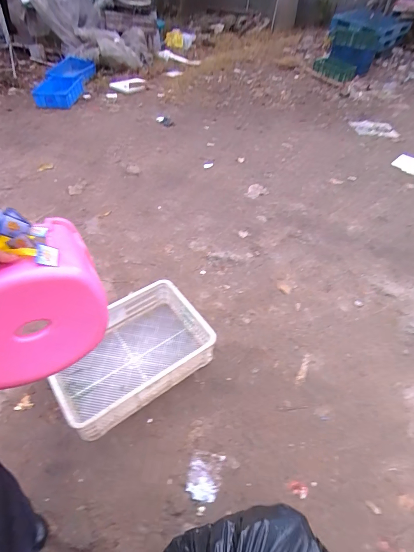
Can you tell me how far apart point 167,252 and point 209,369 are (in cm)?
71.3

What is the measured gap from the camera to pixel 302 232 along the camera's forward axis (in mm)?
1931

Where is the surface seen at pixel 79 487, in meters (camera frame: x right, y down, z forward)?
(-0.423, 0.701, 1.024)

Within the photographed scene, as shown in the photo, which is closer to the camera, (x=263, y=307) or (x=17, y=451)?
(x=17, y=451)

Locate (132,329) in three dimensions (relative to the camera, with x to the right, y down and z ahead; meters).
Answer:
(-0.340, 0.244, 1.414)

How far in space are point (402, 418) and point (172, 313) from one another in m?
1.046

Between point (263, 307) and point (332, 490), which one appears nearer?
point (332, 490)

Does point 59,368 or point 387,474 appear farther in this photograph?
point 387,474

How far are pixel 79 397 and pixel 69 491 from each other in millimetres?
302

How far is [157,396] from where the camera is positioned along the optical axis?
1.233m

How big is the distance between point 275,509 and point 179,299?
0.838 metres

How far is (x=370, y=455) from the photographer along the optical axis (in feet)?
3.657

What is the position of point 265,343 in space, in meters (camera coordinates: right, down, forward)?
(0.269, 0.306, 1.411)

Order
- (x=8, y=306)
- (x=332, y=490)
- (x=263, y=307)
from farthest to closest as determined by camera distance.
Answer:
(x=263, y=307)
(x=332, y=490)
(x=8, y=306)

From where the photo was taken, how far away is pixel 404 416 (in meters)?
1.226

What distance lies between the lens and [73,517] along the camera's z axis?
38.00 inches

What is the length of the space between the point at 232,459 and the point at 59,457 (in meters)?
0.606

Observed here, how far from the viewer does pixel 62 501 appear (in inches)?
39.12

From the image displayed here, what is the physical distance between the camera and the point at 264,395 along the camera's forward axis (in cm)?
124.9

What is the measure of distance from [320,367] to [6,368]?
1.173 meters

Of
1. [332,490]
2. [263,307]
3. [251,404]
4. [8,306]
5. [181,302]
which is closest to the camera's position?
[8,306]

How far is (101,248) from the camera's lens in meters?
1.813

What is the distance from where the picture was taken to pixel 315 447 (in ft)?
3.687
